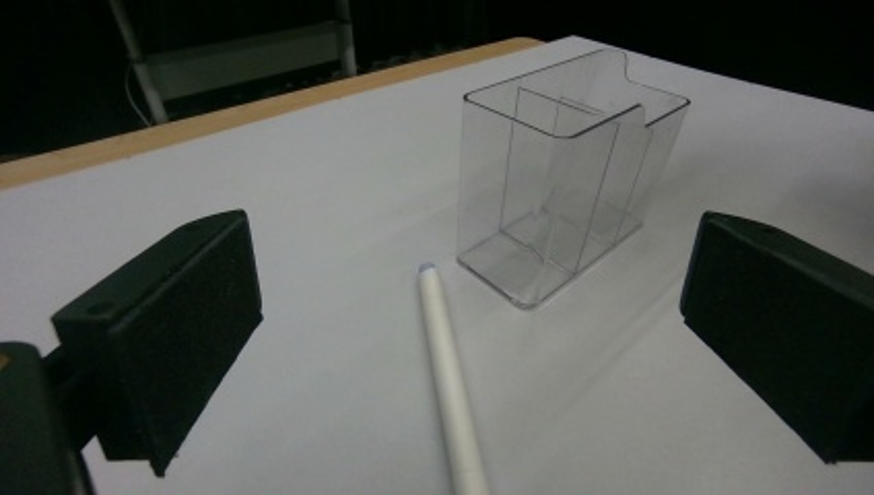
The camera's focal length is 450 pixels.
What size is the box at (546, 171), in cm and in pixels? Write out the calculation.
Physical size ≈ 16.0 cm
Endpoints: (496, 290), (599, 49)
Size in the image = √((599 − 496)² + (290 − 49)²) = 262 px
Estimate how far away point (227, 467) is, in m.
0.177
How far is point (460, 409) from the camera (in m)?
0.187
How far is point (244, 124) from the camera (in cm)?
46.1
